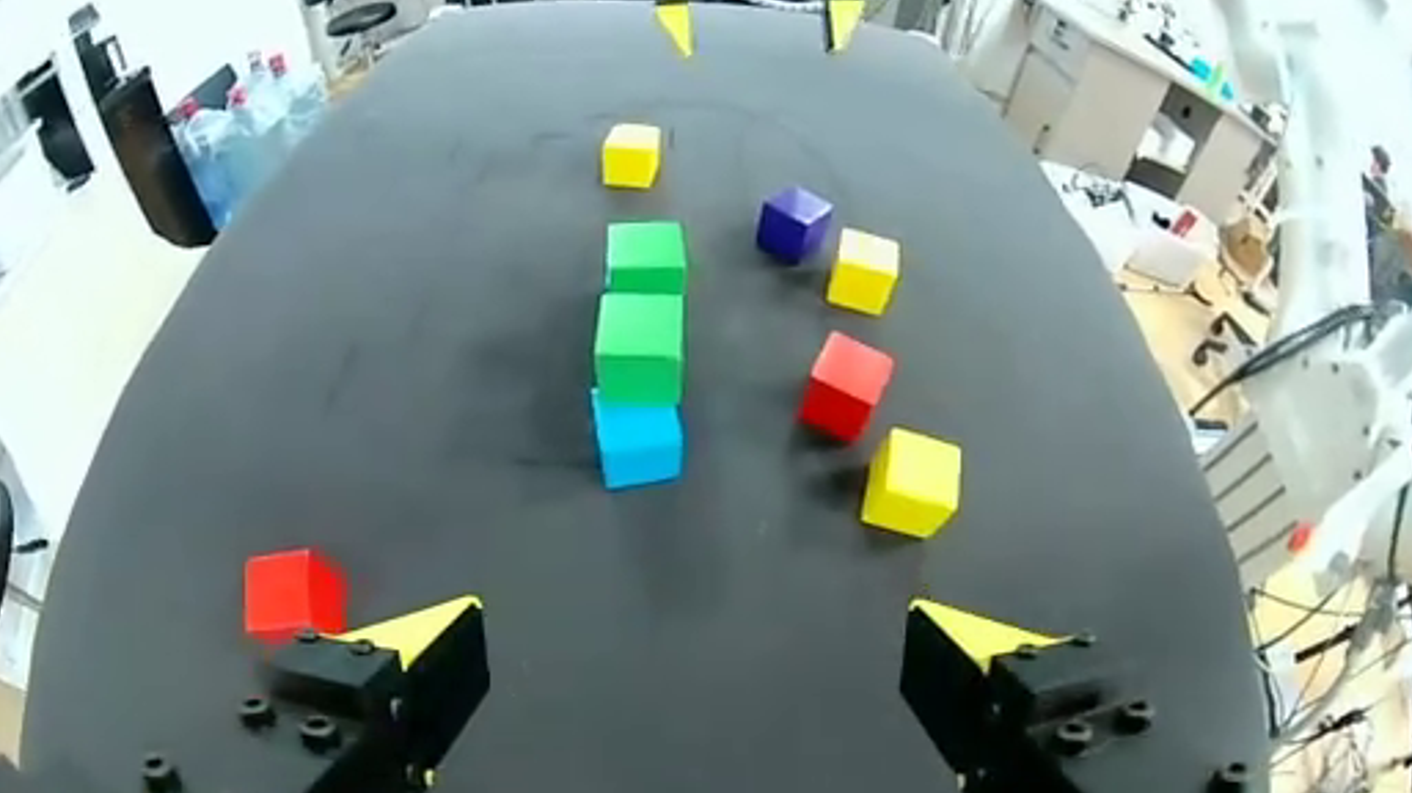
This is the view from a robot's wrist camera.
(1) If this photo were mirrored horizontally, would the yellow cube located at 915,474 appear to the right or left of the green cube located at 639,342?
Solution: left
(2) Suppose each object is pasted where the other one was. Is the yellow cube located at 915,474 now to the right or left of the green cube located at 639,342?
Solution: left
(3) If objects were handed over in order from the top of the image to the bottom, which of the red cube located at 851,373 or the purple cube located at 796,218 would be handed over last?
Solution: the red cube
